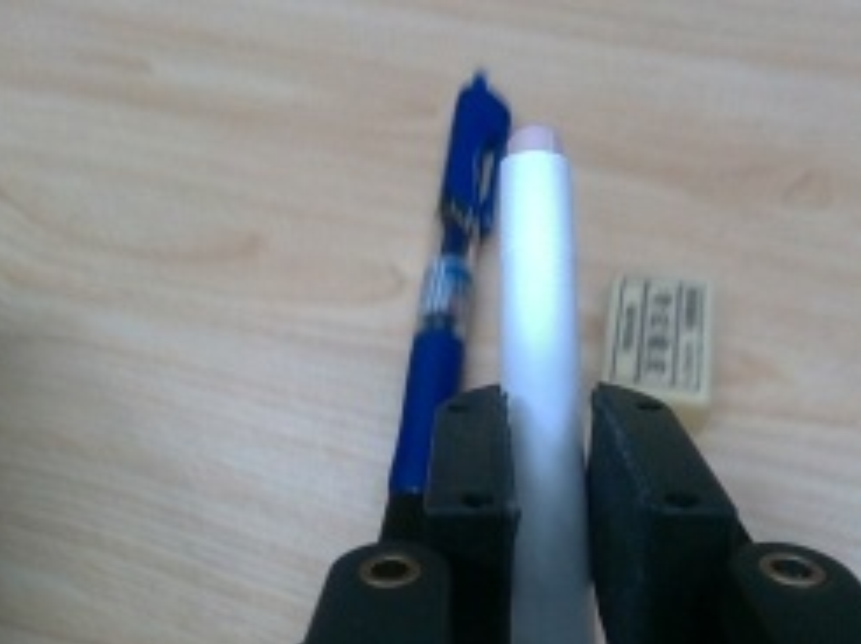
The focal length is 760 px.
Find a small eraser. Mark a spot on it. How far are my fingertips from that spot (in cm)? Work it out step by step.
Where the fingertips would meet: at (531, 463), depth ≈ 11.2 cm
Small eraser: at (659, 334), depth ≈ 15.8 cm
Ahead = object depth - fingertip depth = 15.8 - 11.2 = 4.6 cm
Right of the fingertips ≈ 3.0 cm
Down from the fingertips ≈ -2.4 cm
Distance = √(ahead² + right² + down²) = √(4.6² + 3.0² + (-2.4)²) = 6.0 cm
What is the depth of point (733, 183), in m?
0.197
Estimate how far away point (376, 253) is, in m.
0.193
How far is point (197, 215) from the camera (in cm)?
20.5
